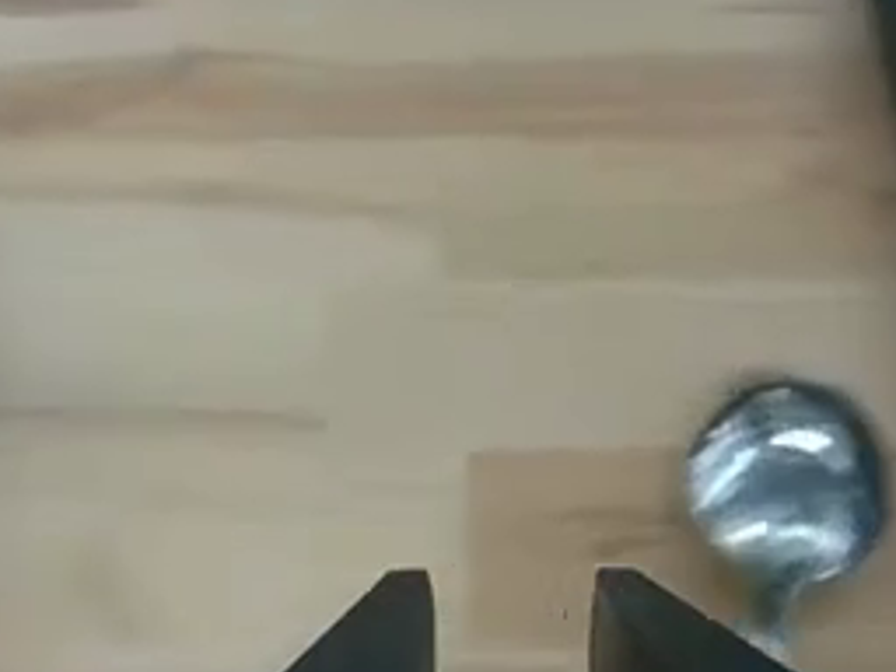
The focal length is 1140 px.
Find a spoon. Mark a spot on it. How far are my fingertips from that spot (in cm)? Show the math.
Where the fingertips would meet: pixel (512, 610), depth ≈ 10.9 cm
Spoon: pixel (785, 481), depth ≈ 22.5 cm
Ahead = object depth - fingertip depth = 22.5 - 10.9 = 11.6 cm
Right of the fingertips ≈ 6.6 cm
Down from the fingertips ≈ -0.6 cm
Distance = sqrt(ahead^2 + right^2 + down^2) = sqrt(11.6^2 + 6.6^2 + (-0.6)^2) = 13.4 cm
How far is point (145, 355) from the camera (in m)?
0.257
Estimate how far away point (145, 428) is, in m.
0.247
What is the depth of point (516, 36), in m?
0.303
